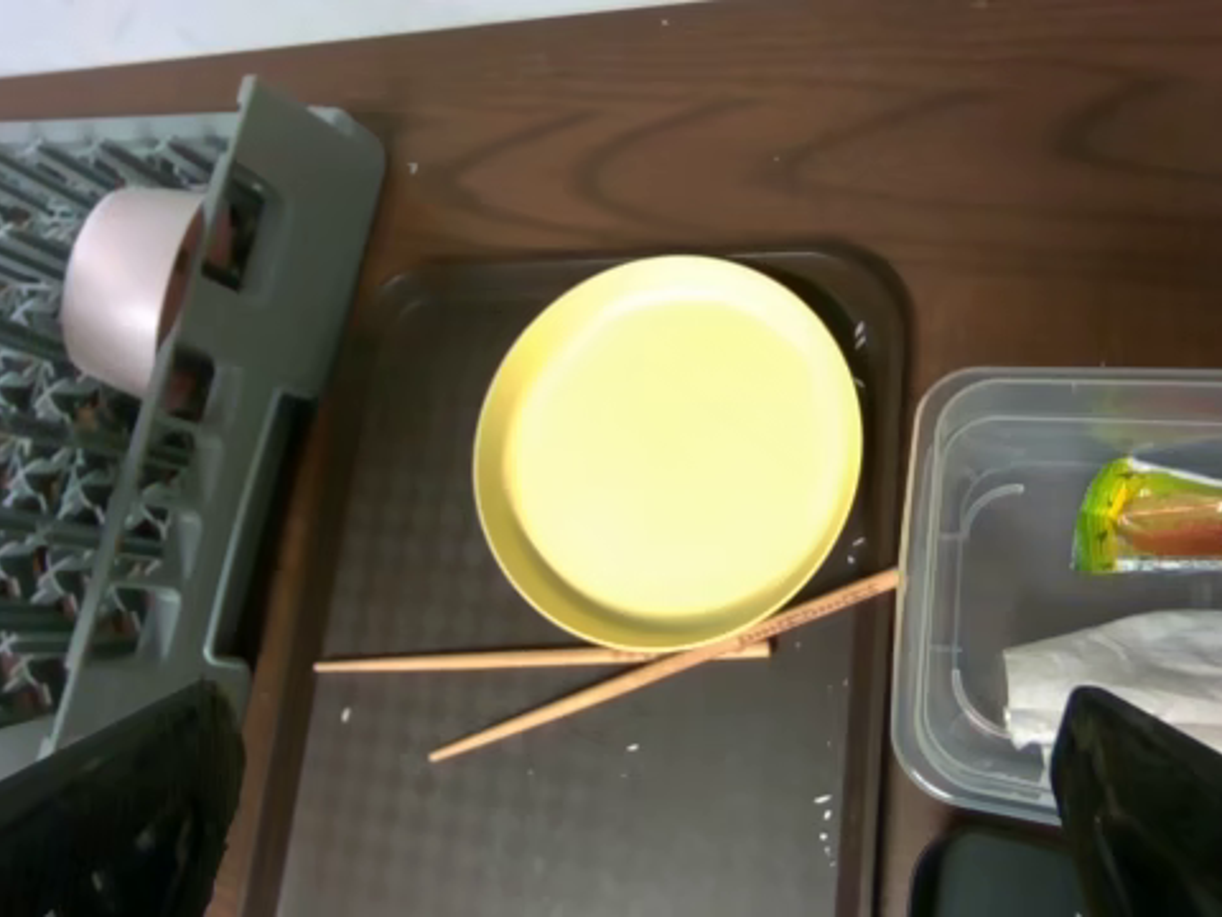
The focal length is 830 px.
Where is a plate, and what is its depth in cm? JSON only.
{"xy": [670, 436], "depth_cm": 39.5}
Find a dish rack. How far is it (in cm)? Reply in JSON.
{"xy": [47, 612], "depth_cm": 48.7}
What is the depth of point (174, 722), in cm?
8.4
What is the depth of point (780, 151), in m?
0.41
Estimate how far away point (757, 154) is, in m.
0.42
